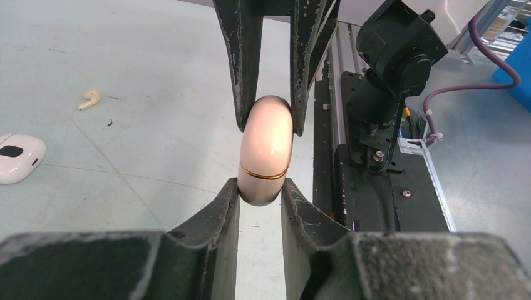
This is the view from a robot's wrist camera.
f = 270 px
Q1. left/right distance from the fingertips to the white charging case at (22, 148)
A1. Left 23.3 cm

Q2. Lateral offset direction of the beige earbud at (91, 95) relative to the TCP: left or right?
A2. Left

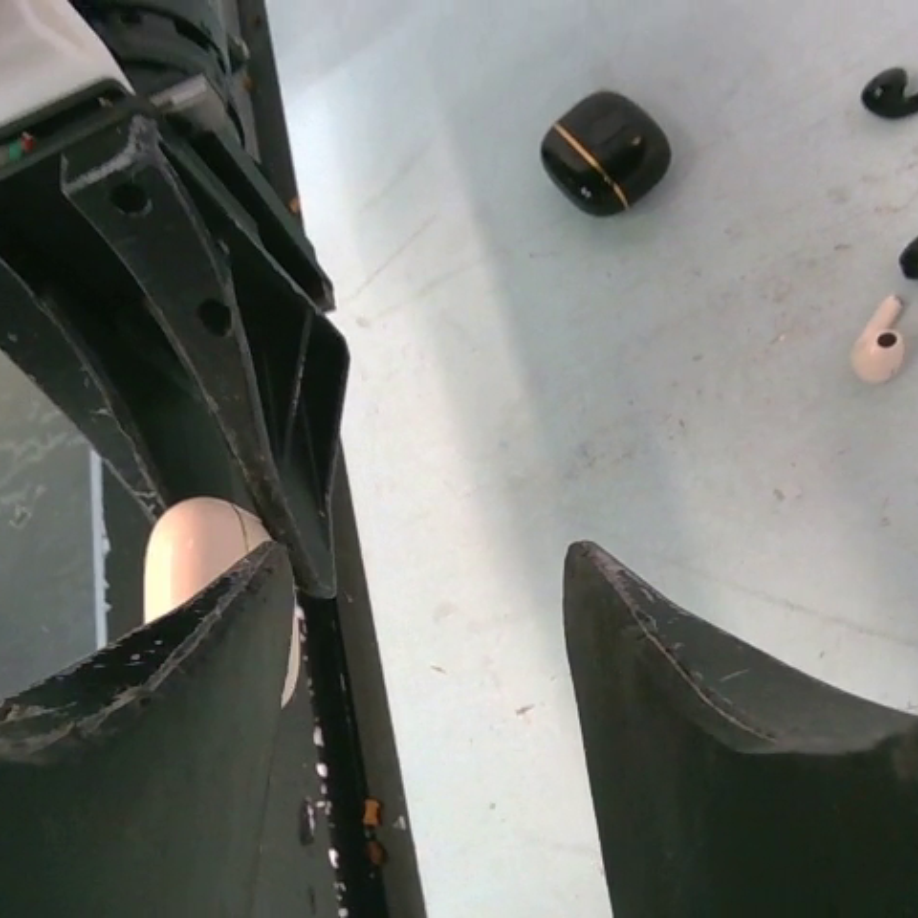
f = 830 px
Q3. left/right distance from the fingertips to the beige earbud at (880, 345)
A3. Right 14.8 cm

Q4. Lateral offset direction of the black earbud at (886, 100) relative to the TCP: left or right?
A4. Right

